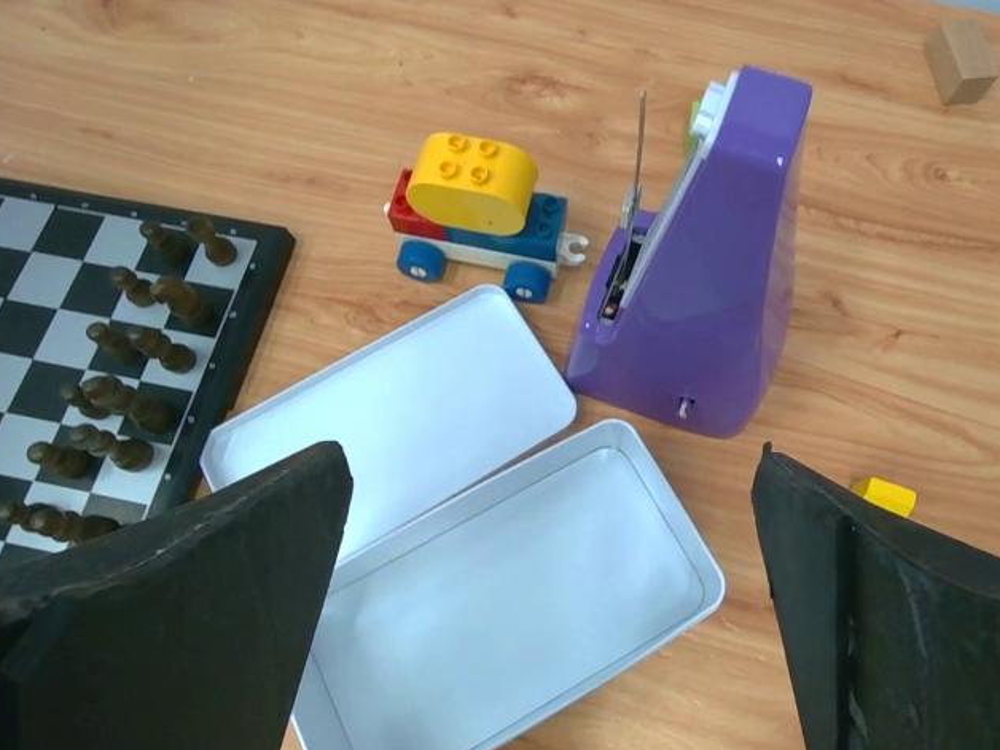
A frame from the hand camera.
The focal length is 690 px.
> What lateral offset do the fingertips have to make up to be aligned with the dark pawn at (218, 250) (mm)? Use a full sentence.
Relative to the jaws, the side-to-side position of the dark pawn at (218, 250) is 199 mm to the left.
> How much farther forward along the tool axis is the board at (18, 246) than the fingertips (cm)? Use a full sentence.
The forward offset of the board at (18, 246) from the gripper's fingertips along the gripper's axis is 23.2 cm.
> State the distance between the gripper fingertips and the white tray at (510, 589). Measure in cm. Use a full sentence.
From the fingertips, the distance to the white tray at (510, 589) comes to 22.2 cm.
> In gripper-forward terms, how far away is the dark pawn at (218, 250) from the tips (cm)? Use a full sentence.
The forward distance from the fingertips along the gripper's axis to the dark pawn at (218, 250) is 22.2 cm.
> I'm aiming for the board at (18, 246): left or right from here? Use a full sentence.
The board at (18, 246) is positioned to the gripper's left.
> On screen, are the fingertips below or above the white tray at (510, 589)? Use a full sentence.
In the picture, the fingertips are above the white tray at (510, 589).
